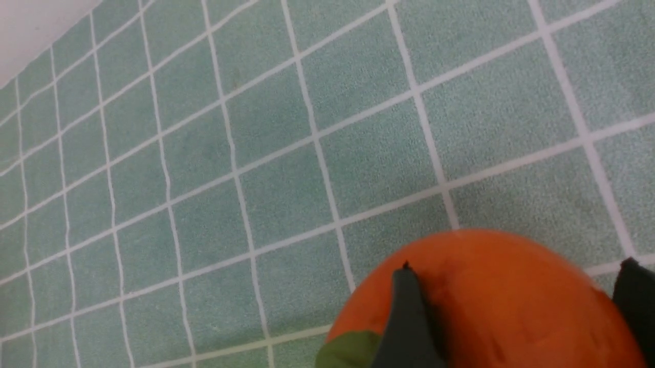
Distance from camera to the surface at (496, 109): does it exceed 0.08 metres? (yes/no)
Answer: yes
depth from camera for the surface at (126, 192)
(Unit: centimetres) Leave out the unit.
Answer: 28.0
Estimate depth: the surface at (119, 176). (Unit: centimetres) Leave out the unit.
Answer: 28.6
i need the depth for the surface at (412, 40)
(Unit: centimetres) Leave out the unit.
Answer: 18.8
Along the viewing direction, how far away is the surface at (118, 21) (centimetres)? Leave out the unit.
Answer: 30.0
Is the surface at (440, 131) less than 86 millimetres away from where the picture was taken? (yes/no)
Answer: no
